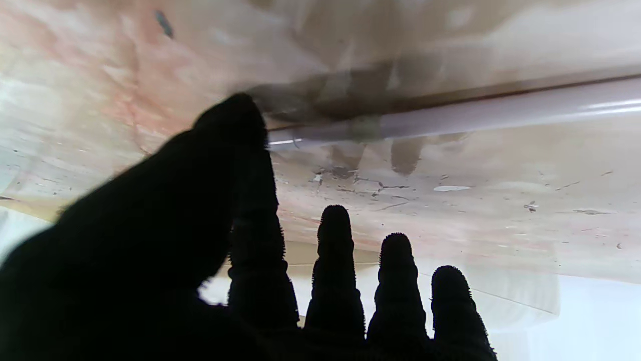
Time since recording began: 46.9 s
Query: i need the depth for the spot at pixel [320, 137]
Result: I'd estimate 104 mm.
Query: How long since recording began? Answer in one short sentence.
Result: It has been 46.9 s since recording began.
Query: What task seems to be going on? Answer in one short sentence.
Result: A dark hand seems to be grasping or handling a pale rod-like object on a scuffed surface.
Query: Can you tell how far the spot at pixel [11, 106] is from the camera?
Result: I'd estimate 132 mm.
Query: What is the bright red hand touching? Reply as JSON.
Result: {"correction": "The hand is black, not bright red", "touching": "a pale rod-like object"}
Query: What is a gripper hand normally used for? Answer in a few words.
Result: Grasping and moving objects
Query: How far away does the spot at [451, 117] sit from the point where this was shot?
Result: The camera is 80 mm from the spot at [451, 117].
